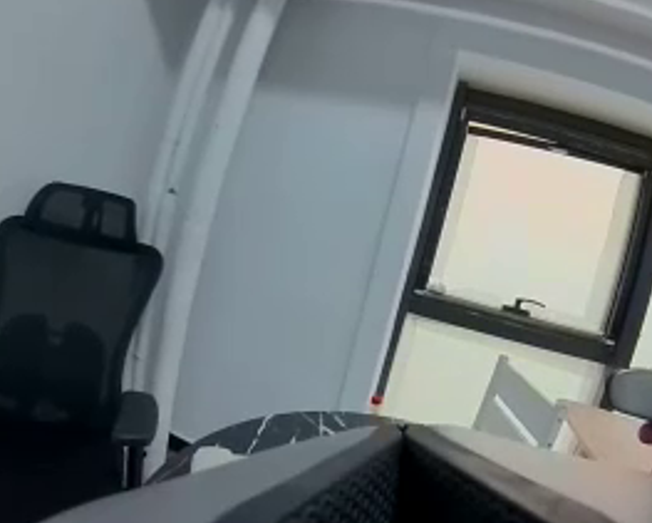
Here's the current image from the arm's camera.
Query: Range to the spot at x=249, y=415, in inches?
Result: Its depth is about 54.6 in.
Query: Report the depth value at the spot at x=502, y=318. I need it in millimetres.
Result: 1368 mm.
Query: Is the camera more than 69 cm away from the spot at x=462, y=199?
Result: yes
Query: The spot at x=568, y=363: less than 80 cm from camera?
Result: no
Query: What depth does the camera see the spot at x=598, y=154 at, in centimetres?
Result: I'd say 121.1 cm.
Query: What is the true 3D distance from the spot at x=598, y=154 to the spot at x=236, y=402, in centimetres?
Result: That's roughly 174.8 cm.
